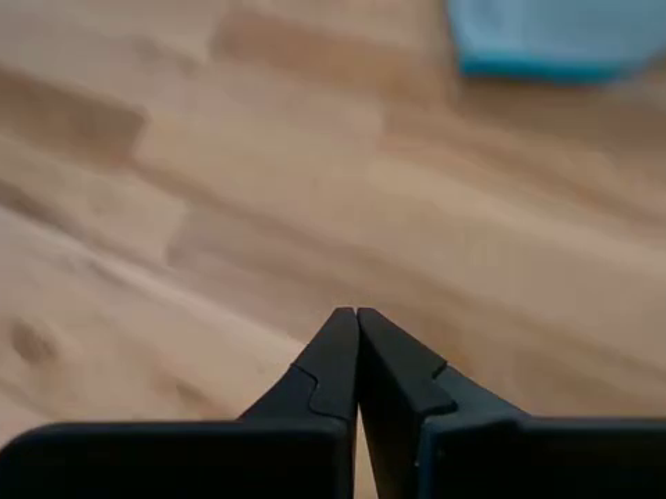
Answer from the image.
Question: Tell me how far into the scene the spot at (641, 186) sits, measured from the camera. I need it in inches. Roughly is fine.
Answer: Close to 8 inches.

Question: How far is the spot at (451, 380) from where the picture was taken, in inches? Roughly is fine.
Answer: About 3 inches.

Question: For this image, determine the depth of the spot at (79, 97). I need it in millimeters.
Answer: About 281 millimeters.

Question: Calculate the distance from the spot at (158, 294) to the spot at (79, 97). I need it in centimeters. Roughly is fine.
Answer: It comes to 14 centimeters.

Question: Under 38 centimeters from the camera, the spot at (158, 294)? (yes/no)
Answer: Yes

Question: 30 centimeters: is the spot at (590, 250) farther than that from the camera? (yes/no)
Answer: No

